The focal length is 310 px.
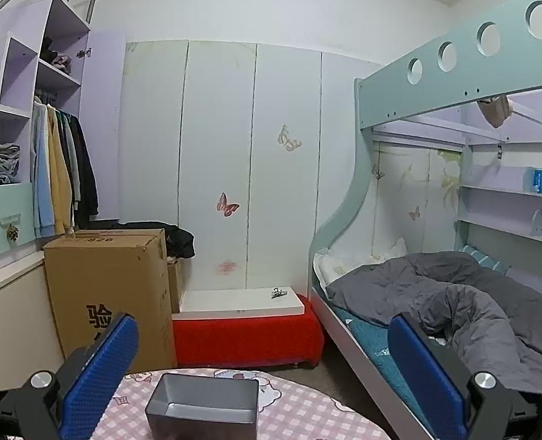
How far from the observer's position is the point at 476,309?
33.81 inches

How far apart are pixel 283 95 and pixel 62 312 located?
1544mm

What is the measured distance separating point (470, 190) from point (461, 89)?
1.268m

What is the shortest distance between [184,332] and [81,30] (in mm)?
1760

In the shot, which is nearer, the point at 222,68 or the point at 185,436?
the point at 185,436

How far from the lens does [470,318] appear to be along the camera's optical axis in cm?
89.2

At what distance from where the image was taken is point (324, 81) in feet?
5.574

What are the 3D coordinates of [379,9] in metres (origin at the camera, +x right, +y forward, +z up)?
(0.764, 1.713, 1.474)

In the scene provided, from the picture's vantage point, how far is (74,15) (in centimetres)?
109.2

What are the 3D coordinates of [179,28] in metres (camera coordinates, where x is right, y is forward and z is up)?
(-0.527, 1.521, 1.127)

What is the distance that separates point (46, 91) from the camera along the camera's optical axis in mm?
1262

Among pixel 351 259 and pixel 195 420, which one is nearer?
pixel 195 420

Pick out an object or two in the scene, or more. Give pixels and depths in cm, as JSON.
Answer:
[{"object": "grey tin box", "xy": [203, 412], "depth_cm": 39.9}]

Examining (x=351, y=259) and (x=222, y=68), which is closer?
(x=222, y=68)

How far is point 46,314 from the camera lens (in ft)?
2.987

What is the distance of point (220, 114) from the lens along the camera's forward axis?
64.27 inches

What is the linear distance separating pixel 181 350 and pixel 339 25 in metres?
2.109

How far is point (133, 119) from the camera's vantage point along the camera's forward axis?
5.071 ft
